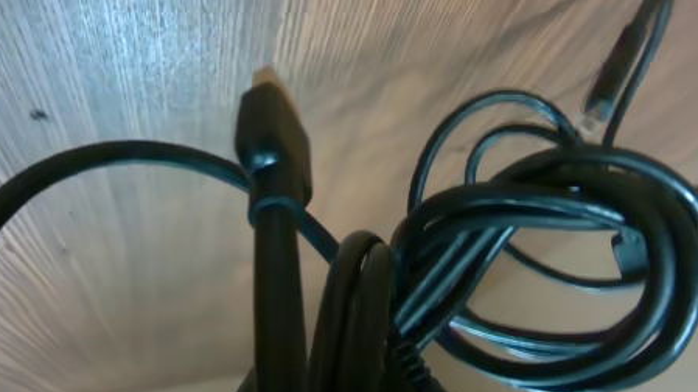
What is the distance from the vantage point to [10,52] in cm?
18.2

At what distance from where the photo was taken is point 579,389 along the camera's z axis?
12.4 cm

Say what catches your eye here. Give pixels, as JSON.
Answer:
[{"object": "cables", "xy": [560, 255]}]

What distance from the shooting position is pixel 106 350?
1.855 feet

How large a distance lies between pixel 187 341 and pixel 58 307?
21.8 cm

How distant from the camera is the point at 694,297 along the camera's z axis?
0.371 feet

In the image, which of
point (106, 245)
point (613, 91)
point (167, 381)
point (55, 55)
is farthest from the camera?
point (167, 381)

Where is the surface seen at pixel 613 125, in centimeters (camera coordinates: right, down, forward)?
(16.0, -4.3, 31.1)

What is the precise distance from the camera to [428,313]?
0.12m

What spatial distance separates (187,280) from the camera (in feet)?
1.41

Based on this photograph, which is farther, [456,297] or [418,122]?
[418,122]

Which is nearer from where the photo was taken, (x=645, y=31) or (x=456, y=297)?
(x=456, y=297)

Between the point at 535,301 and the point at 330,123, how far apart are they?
499mm

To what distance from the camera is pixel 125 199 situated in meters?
0.29

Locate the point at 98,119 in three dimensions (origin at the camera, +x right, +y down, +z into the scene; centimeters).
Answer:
(-11.5, -3.5, 22.5)

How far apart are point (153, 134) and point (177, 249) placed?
0.15 meters

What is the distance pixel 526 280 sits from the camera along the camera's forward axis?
0.68 m

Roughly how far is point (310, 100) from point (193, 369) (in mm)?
643
